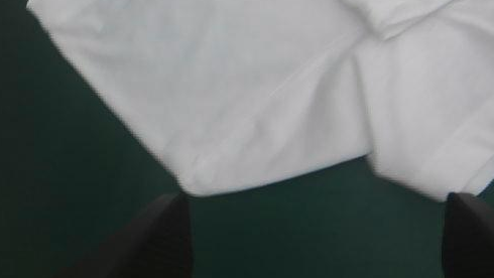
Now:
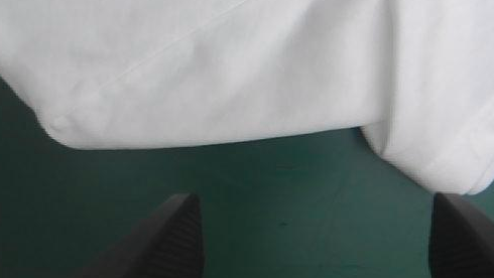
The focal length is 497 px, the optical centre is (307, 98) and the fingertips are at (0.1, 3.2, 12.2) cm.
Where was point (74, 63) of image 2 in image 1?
[192, 146]
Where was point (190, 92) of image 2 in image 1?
[255, 152]
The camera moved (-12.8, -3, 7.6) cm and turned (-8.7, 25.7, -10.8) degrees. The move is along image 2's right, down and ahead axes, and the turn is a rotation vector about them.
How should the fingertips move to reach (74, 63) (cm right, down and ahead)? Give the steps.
Match in image 1: (192, 146)
Lens distortion: small
Without the rotation = (192, 146) rotated by (8.7, -25.7, 10.8) degrees = (-92, 19)
Disparity in x = -92 - 74 = -166 px
Pixels from centre = -92 - 307 = -399 px
Depth = (focal length × move right - pixels from centre × move ahead) / disparity = (497 × (-12.8) - (-399) × 7.6) / (-166) = (-6361.6 - (-3032.4)) / (-166) = -3329.2 / (-166) = 20.1 cm
Right of the camera = (x - centre x) × depth / focal length = (74 - 307) × 20.1 / 497 = -9.4 cm
Down from the camera = (y - centre y) × depth / focal length = (63 - 98) × 20.1 / 497 = -1.4 cm
From the fingertips = (right, down, depth) - fingertips = (-9.4, -1.4, 20.1) - (0.1, 3.2, 12.2) = (-9.5, -4.6, 7.9) cm
Between the fingers? no
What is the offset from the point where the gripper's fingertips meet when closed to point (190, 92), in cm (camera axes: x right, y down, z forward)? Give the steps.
Match in image 1: (255, 152)
Lens distortion: small
Without the rotation = (255, 152) rotated by (8.7, -25.7, 10.8) degrees = (-2, 42)
Disparity in x = -2 - 190 = -192 px
Pixels from centre = -2 - 307 = -309 px
Depth = (focal length × move right - pixels from centre × move ahead) / disparity = (497 × (-12.8) - (-309) × 7.6) / (-192) = (-6361.6 - (-2348.4)) / (-192) = -4013.2 / (-192) = 20.9 cm
Right of the camera = (x - centre x) × depth / focal length = (190 - 307) × 20.9 / 497 = -4.9 cm
Down from the camera = (y - centre y) × depth / focal length = (92 - 98) × 20.9 / 497 = -0.3 cm
From the fingertips = (right, down, depth) - fingertips = (-4.9, -0.3, 20.9) - (0.1, 3.2, 12.2) = (-5.0, -3.5, 8.7) cm
Between the fingers? no
